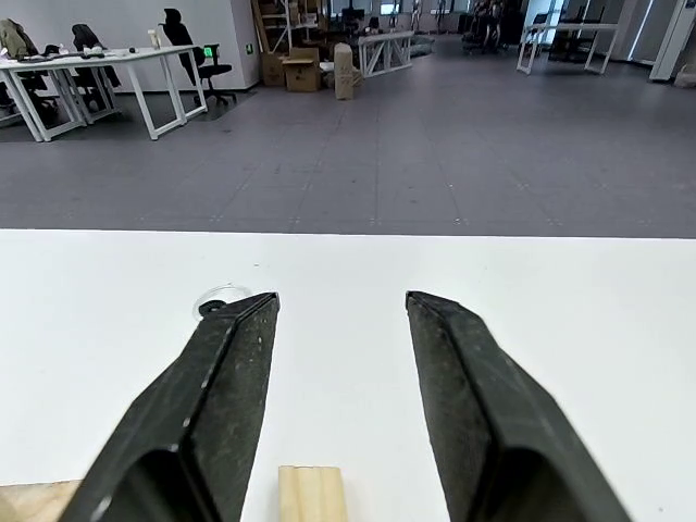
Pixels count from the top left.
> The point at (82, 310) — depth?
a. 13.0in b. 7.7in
a
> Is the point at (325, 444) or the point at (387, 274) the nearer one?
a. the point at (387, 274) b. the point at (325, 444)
b
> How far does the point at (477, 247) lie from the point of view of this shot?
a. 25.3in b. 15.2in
b
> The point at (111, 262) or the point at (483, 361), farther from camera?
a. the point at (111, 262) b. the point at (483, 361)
a
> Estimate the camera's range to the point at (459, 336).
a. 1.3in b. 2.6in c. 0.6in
b
